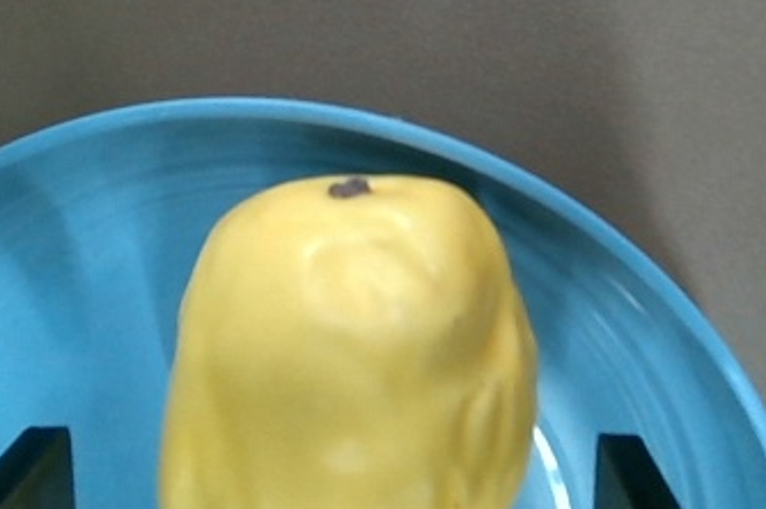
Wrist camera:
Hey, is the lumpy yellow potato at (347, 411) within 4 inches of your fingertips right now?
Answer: yep
